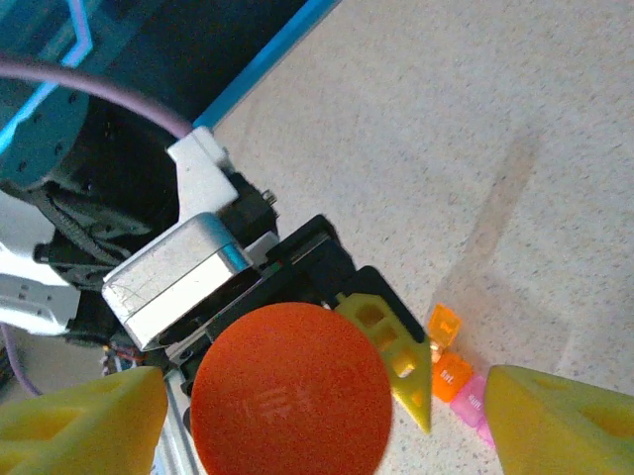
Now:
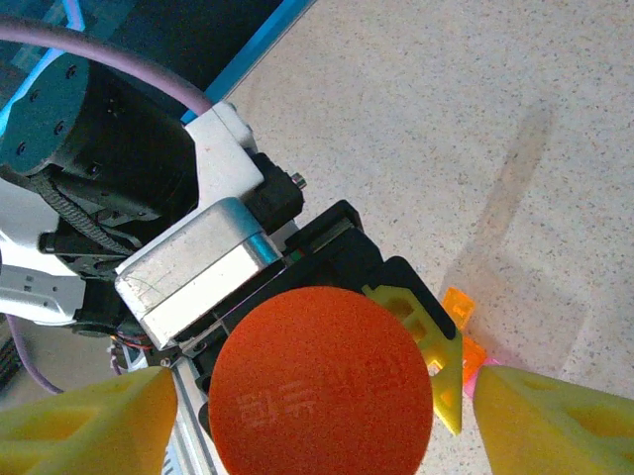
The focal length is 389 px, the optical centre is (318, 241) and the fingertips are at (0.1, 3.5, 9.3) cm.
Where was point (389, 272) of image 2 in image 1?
[362, 280]
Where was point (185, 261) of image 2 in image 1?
[164, 270]
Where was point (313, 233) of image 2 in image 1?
[292, 245]
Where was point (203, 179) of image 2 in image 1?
[183, 196]
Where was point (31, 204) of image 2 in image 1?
[28, 216]
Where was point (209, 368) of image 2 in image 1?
[193, 374]
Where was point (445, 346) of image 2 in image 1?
[415, 350]
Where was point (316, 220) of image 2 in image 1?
[295, 233]
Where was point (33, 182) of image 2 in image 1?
[32, 197]
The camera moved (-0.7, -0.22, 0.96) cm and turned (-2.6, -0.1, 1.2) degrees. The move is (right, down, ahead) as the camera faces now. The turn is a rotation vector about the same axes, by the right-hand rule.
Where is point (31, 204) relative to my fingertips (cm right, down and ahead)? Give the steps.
Match in image 1: (28, 216)
Lens distortion: small
Without the rotation = (28, 216) rotated by (2.6, 0.1, -1.2) degrees = (27, 204)
Parallax in x = 27 - 31 = -4 px, too small to triangulate
Depth ~ 22.6 cm
Right of the camera ~ -16.9 cm
Down from the camera ~ -2.2 cm
From the fingertips = (right, down, depth) - fingertips = (-16.9, -2.2, 22.6) - (0.1, 3.5, 9.3) = (-17.0, -5.7, 13.3) cm
Between the fingers? no
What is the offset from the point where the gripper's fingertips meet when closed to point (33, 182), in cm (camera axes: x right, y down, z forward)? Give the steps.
Match in image 1: (32, 197)
Lens distortion: small
Without the rotation = (32, 197) rotated by (2.6, 0.1, -1.2) degrees = (30, 185)
Parallax in x = 30 - 33 = -3 px, too small to triangulate
Depth ~ 15.4 cm
Right of the camera ~ -11.5 cm
Down from the camera ~ -2.4 cm
From the fingertips = (right, down, depth) - fingertips = (-11.5, -2.4, 15.4) - (0.1, 3.5, 9.3) = (-11.6, -5.9, 6.1) cm
Between the fingers? no
